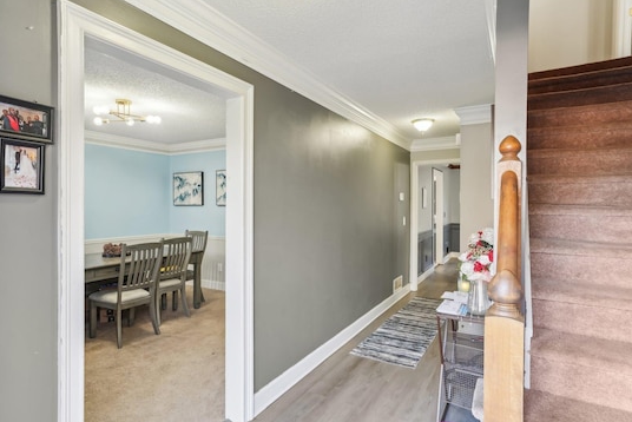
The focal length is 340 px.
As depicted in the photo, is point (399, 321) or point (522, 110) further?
point (399, 321)

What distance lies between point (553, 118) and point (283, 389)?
2.83 metres

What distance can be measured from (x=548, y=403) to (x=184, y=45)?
2313 millimetres

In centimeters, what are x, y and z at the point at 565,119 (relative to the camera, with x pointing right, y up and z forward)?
(179, 65, 247)

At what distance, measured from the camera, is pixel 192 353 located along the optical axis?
316cm

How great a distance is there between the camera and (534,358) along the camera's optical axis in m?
1.36

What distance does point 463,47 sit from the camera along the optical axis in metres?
2.33

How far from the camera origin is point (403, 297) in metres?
5.23

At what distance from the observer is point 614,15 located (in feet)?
11.6

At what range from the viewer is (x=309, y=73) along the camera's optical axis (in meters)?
2.74

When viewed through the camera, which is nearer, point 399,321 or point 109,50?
point 109,50

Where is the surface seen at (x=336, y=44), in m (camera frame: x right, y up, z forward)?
(0.13, 1.09, 2.26)

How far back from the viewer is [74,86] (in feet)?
4.30

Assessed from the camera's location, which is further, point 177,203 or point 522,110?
point 177,203

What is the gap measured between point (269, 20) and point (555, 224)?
200cm

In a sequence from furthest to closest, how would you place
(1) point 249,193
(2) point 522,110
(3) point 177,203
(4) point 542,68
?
(3) point 177,203
(4) point 542,68
(1) point 249,193
(2) point 522,110

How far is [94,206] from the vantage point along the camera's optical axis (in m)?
5.07

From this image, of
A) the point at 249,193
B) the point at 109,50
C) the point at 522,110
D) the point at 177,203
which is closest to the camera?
the point at 522,110

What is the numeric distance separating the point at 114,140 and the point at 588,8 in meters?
6.28

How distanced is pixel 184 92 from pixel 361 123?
1889 millimetres

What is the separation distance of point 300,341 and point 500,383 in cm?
207

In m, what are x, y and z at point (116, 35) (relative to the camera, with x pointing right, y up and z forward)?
(-0.86, 0.75, 1.48)

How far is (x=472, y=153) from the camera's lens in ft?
12.7
